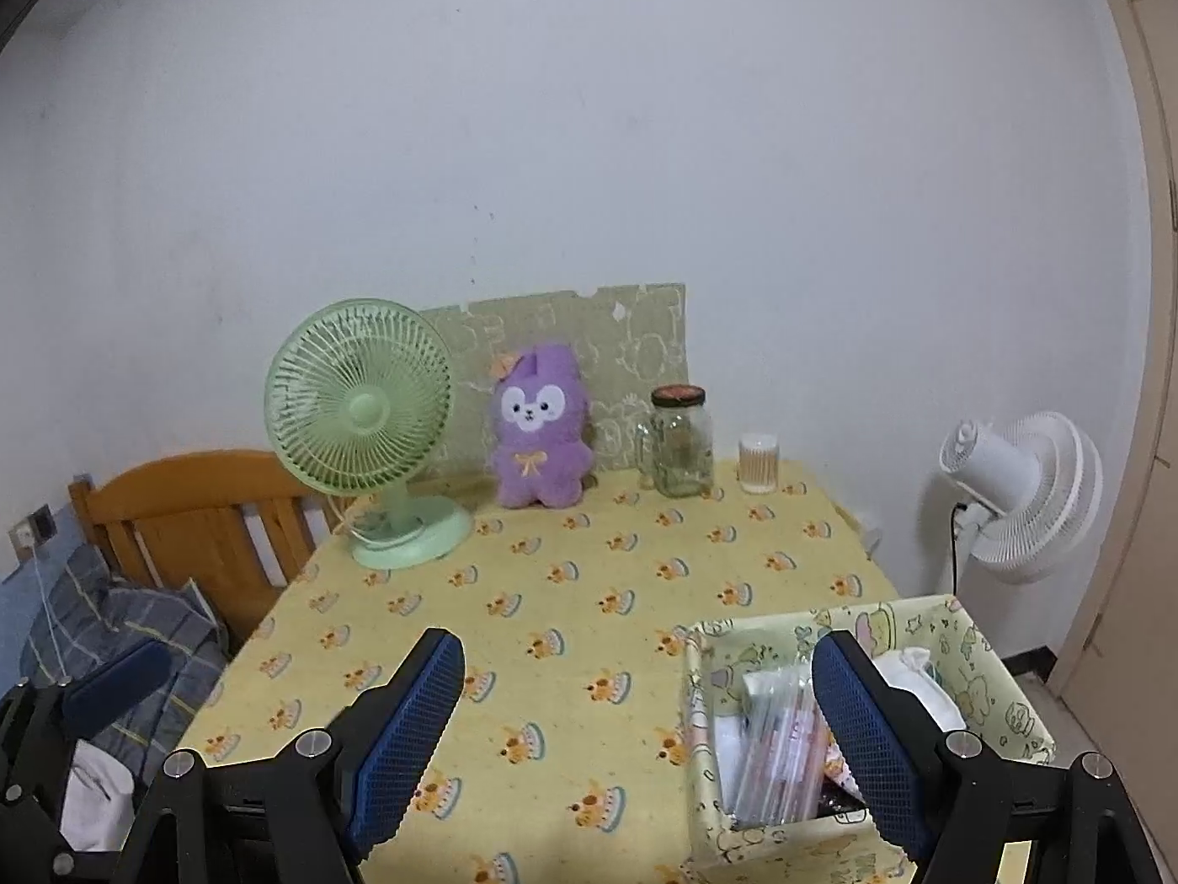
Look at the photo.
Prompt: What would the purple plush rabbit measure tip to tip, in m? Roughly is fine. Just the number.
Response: 0.22

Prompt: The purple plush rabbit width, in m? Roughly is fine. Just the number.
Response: 0.12

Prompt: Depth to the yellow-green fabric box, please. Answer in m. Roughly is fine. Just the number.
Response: 0.18

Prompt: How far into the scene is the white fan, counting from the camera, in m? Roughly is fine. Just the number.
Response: 0.63

